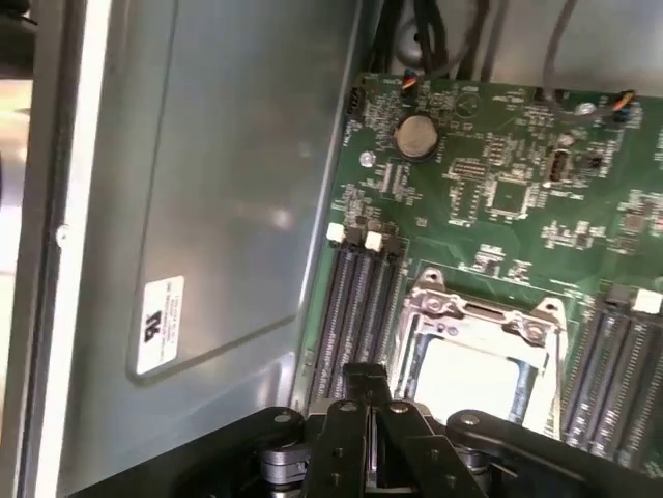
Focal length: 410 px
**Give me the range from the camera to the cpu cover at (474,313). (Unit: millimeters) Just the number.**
193

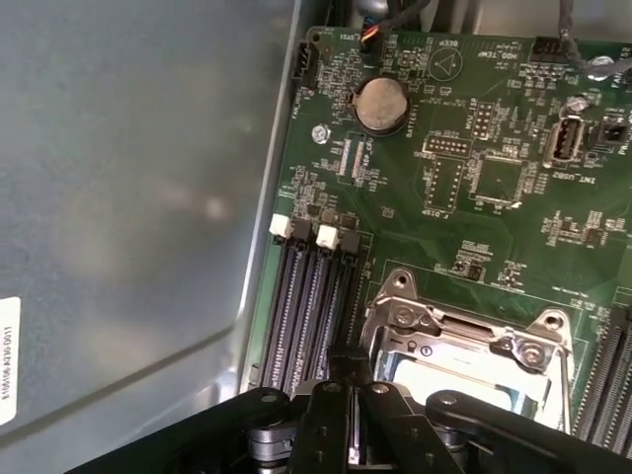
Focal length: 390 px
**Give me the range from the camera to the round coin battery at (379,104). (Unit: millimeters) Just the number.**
149

